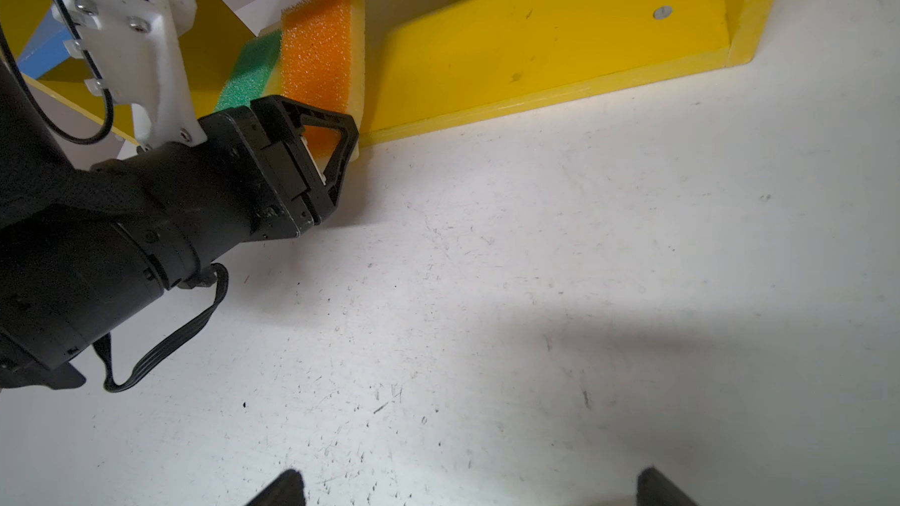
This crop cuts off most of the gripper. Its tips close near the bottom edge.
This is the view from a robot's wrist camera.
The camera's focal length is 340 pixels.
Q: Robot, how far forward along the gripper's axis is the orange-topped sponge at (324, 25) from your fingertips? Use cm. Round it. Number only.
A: 25
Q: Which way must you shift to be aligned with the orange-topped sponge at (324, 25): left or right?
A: left
